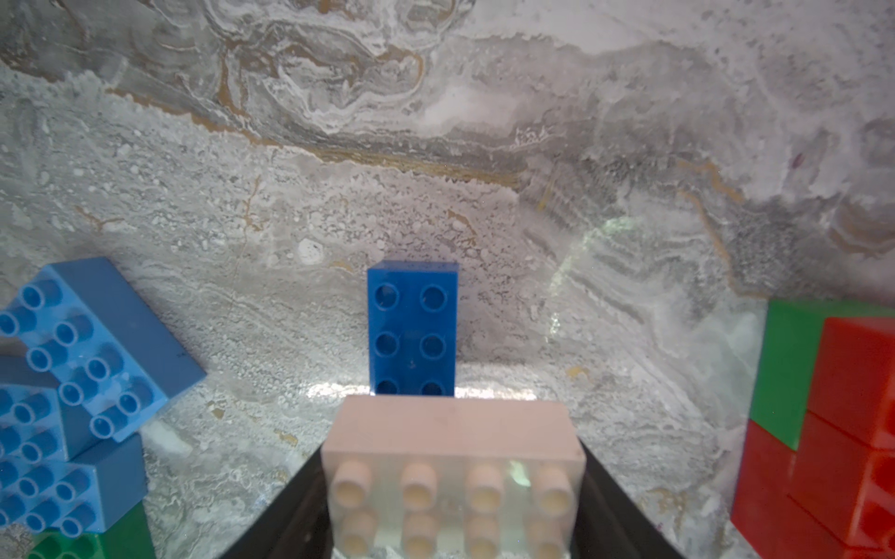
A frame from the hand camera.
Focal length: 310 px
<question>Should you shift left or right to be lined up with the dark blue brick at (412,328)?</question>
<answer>left</answer>
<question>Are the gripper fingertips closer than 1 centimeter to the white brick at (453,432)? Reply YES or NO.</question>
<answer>NO</answer>
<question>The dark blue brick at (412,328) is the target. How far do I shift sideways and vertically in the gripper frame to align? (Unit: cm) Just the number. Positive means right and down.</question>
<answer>[-1.3, -2.2]</answer>
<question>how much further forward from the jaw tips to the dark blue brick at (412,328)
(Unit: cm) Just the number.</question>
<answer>2.9</answer>
